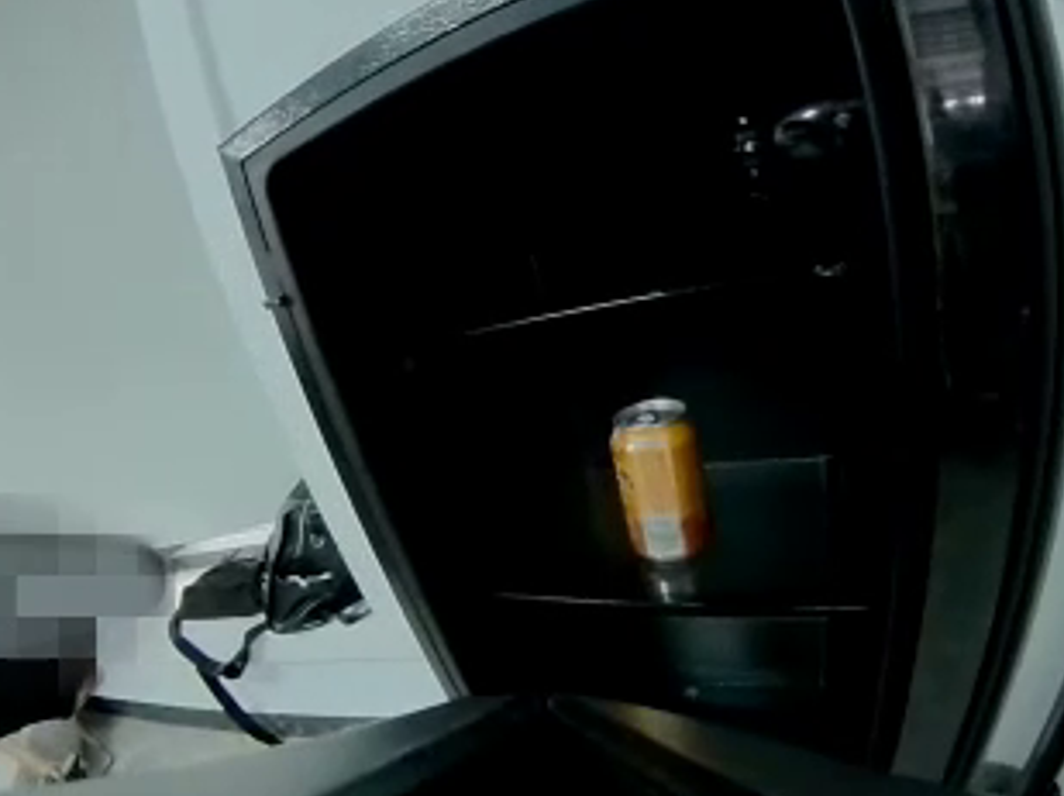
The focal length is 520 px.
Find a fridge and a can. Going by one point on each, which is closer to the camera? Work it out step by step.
Fridge: pixel (821, 149), depth ≈ 20.5 cm
Can: pixel (652, 439), depth ≈ 36.8 cm
Comparison: 20.5 < 36.8
Closer to the camera: fridge
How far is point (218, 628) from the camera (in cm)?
106.3
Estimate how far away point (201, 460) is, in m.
0.943
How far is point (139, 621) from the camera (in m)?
1.245
